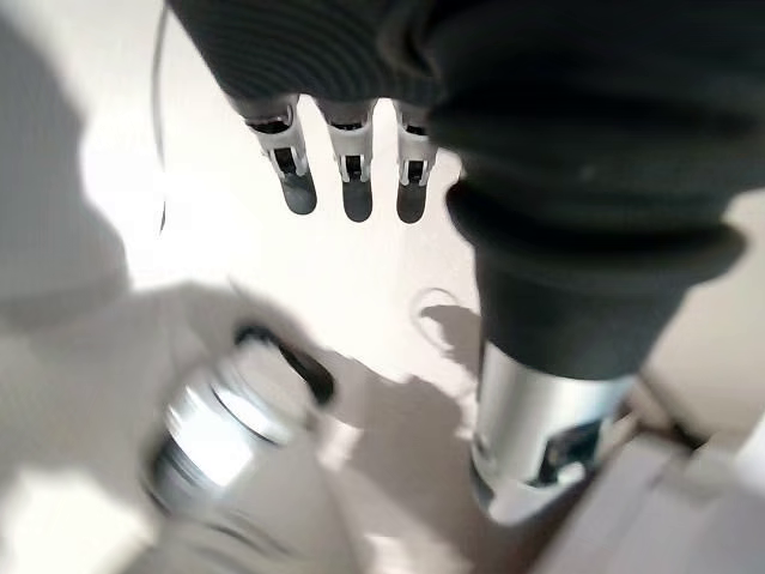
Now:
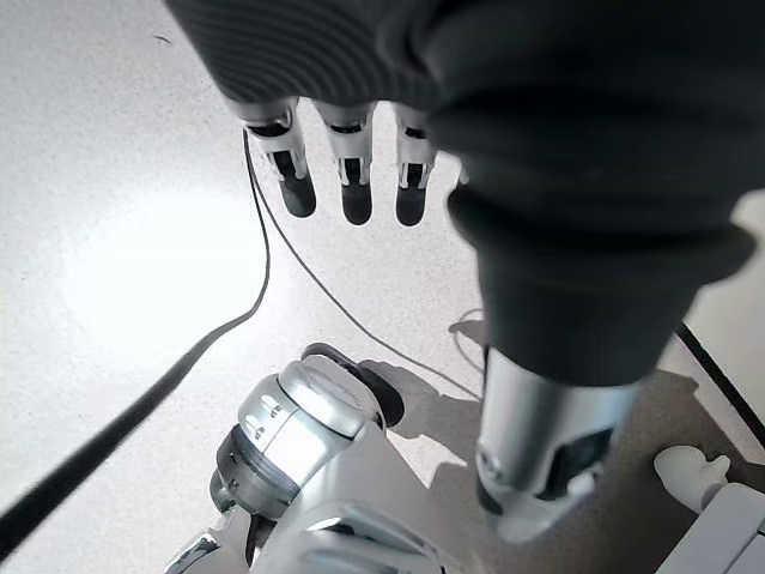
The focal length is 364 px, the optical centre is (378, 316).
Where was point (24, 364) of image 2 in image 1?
out of view
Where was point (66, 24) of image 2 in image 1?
out of view
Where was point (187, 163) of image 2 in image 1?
[97, 137]
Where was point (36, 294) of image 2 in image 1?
out of view
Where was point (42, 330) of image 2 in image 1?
out of view
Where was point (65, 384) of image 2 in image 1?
out of view
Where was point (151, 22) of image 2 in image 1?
out of view
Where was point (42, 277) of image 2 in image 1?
out of view
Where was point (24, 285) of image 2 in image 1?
out of view
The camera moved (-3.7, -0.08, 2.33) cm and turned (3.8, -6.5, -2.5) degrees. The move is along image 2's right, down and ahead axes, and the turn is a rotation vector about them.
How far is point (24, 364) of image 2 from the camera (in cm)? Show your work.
In image 1: out of view, so can't triangulate
Depth by eye ≈ 54.9 cm
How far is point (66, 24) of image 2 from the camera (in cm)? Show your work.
In image 1: out of view, so can't triangulate
Depth by eye ≈ 58.7 cm
